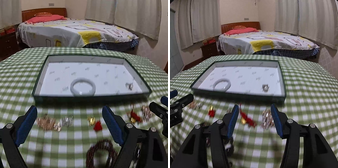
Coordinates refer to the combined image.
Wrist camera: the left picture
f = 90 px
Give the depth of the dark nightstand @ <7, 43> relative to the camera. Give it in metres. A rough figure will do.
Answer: ~1.34 m.
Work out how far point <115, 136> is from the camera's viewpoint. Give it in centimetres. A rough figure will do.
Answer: ~8 cm.
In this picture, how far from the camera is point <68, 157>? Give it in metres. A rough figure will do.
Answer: ~0.13 m.
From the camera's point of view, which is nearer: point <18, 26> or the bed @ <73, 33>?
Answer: The bed @ <73, 33>.
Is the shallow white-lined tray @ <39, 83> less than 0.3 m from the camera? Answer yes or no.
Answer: Yes.
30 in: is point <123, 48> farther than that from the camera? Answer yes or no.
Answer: Yes.
